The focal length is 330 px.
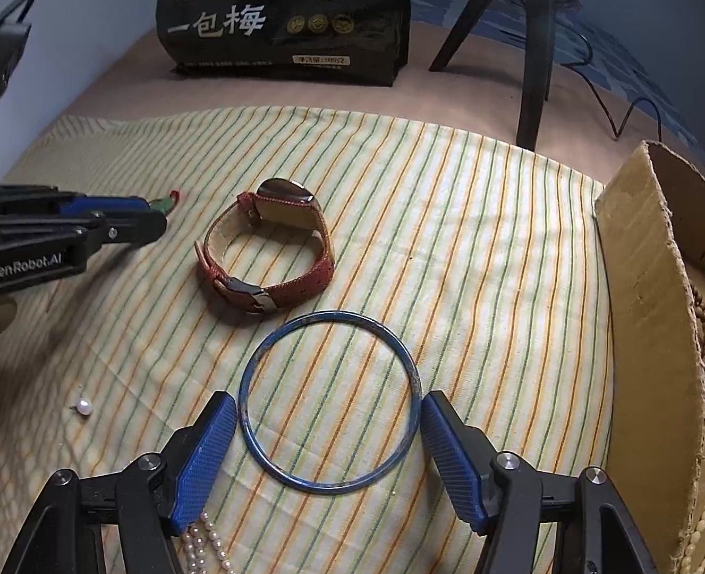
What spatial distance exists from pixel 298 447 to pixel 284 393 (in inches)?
0.85

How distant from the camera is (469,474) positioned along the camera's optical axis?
7.0 cm

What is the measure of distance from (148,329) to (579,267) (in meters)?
0.218

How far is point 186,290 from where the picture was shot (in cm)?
14.0

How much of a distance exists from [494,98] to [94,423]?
351 mm

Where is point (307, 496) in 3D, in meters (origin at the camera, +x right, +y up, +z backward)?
(-0.015, -0.075, -0.100)

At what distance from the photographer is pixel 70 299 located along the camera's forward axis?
0.456 ft

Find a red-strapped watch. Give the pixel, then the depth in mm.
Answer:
[266,245], 151 mm

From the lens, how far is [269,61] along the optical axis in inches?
8.76

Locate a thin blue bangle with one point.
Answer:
(330, 399)

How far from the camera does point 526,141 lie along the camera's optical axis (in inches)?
7.67

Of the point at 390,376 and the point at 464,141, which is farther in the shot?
the point at 464,141

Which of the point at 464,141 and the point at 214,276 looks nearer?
the point at 214,276

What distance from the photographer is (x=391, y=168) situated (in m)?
0.171

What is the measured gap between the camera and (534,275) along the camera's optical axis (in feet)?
0.462

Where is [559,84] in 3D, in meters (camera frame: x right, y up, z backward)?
(0.234, 0.229, -0.259)

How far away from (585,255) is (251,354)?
0.176m

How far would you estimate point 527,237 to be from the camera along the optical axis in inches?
5.90

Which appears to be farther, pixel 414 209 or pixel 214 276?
pixel 414 209
